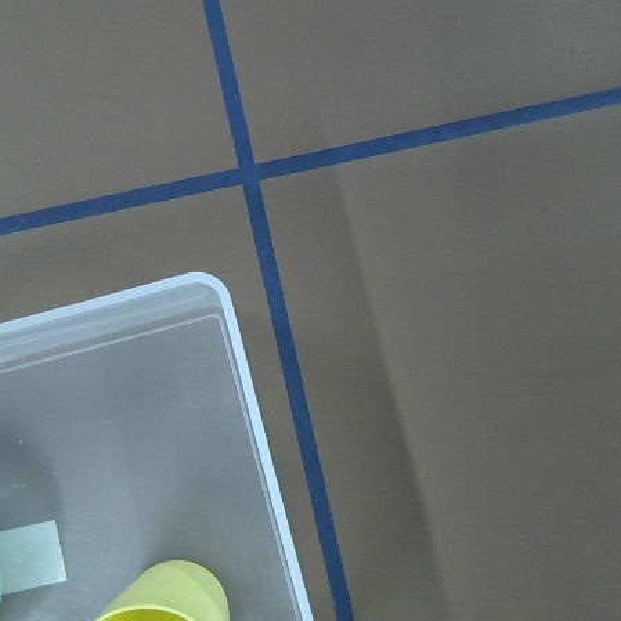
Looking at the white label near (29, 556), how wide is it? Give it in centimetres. It measures about 3.5 centimetres.
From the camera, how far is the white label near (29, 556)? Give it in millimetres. The white label near (29, 556) sits about 365 millimetres away.
